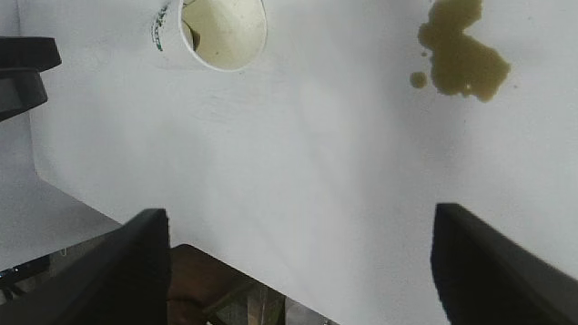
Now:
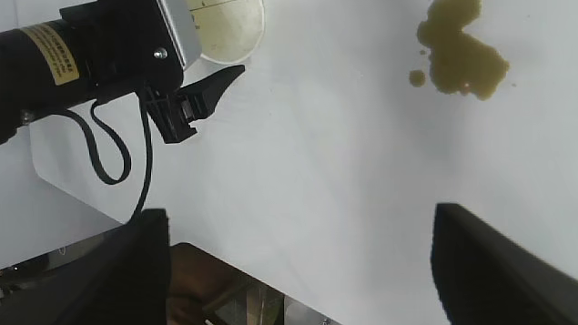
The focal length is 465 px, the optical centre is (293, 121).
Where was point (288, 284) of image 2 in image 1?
[287, 285]
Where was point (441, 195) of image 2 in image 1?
[440, 195]
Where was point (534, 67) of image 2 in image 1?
[535, 69]
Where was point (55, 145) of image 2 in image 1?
[56, 145]
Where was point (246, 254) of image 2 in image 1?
[246, 255]
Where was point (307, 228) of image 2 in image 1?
[307, 230]
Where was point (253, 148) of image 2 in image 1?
[254, 149]
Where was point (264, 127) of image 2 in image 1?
[265, 129]
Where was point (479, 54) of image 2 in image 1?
[480, 56]
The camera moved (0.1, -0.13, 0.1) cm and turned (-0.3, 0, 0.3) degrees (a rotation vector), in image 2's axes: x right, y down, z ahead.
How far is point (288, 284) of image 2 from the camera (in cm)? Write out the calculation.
In image 1: (287, 285)
Lens distortion: small
Without the rotation = (287, 285) rotated by (0.3, 0, -0.3) degrees = (288, 282)
Shift in y = 282 − 284 = -2 px, too small to triangulate
Estimated depth ≈ 42.5 cm
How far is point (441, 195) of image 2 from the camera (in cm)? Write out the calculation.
In image 1: (440, 195)
Lens distortion: small
Without the rotation = (440, 195) rotated by (0.3, 0, -0.3) degrees = (440, 192)
Shift in y = 192 − 195 = -3 px, too small to triangulate
Estimated depth ≈ 32.4 cm
